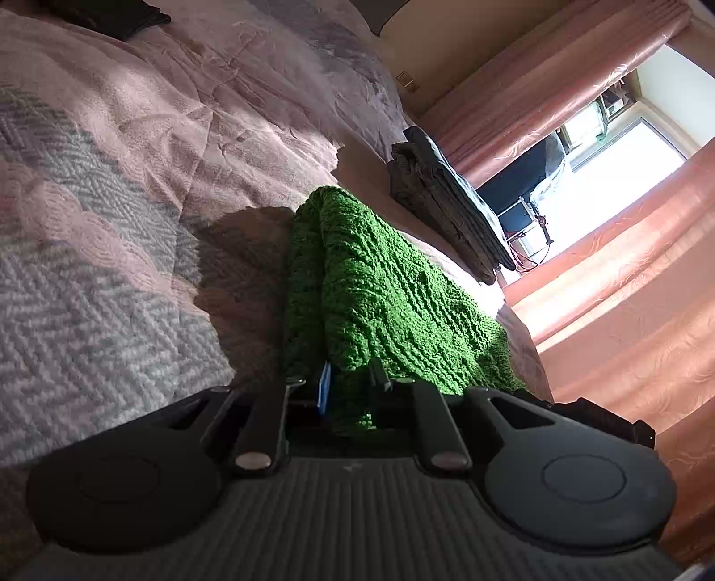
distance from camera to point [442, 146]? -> ~171.7 centimeters
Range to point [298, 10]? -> ~97.8 centimeters
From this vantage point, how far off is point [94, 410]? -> ~7.9 centimeters
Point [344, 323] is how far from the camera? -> ~16.8 centimeters
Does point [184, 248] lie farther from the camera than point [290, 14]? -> no
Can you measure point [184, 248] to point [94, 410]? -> ~12.5 centimeters
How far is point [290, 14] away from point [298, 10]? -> ~7.6 centimeters
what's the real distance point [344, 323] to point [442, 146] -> ~181.7 centimeters
